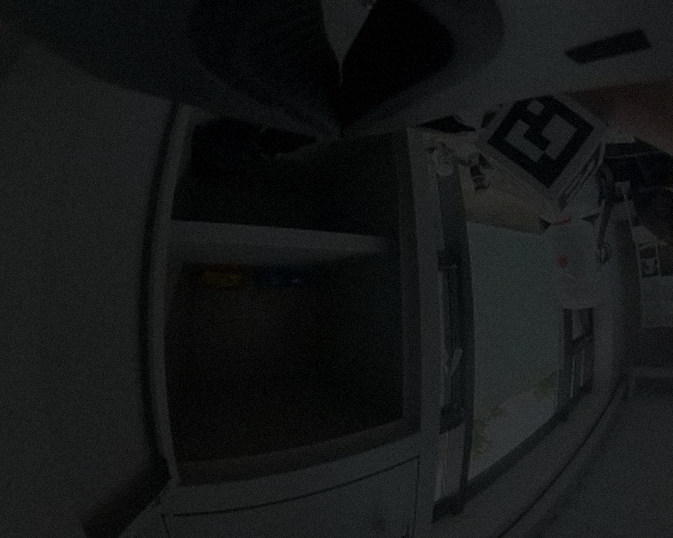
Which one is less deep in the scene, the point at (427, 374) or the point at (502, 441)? That would be the point at (427, 374).
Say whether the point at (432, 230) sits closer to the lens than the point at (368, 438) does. nope
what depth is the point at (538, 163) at Estimated at 129 millimeters.
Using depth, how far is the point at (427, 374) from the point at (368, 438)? About 92 millimeters apart.
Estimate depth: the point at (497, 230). Looks like 1600 millimeters.
